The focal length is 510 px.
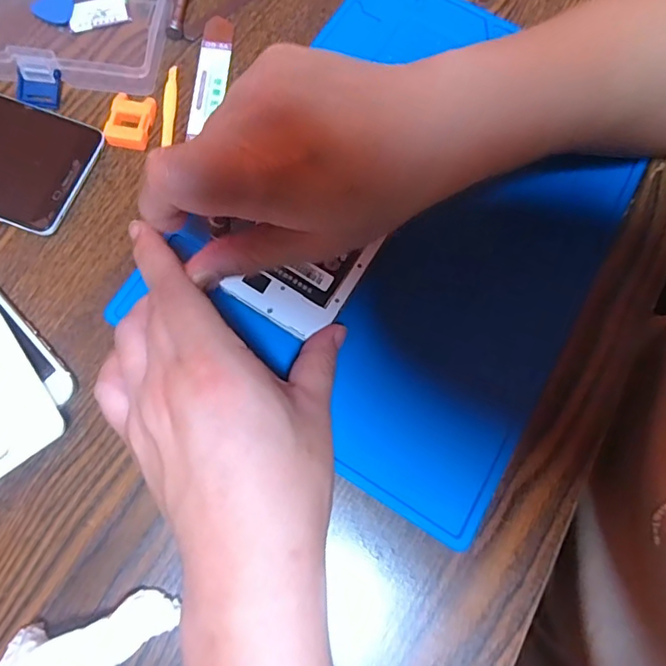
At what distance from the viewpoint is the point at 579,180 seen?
1.081ft

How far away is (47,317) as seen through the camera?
0.275 meters

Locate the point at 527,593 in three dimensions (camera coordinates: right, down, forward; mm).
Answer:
(95, 128, 277)

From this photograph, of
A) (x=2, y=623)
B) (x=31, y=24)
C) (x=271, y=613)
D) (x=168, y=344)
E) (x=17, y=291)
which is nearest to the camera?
(x=271, y=613)

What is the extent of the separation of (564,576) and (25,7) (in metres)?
0.527

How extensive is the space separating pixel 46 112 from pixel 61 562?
26.0cm

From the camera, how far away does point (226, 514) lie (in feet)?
0.664

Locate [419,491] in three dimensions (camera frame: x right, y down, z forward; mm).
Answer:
(44, 81, 280)

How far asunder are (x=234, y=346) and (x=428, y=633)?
17.2 centimetres

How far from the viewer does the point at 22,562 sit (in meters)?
0.250

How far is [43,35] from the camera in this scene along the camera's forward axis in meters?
0.316

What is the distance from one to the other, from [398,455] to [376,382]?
0.040 metres

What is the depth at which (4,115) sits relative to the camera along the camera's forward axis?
29.2 centimetres

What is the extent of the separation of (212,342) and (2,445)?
136 mm

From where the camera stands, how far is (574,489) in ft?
0.957

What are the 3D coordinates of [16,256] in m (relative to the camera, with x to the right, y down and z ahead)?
(-0.187, -0.045, 0.281)

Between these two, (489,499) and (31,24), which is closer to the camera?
(489,499)

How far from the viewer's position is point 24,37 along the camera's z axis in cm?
31.4

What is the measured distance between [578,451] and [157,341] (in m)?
0.230

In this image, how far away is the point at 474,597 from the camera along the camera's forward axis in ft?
0.894

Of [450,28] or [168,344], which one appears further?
[450,28]

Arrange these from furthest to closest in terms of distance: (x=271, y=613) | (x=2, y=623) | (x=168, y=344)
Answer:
1. (x=2, y=623)
2. (x=168, y=344)
3. (x=271, y=613)
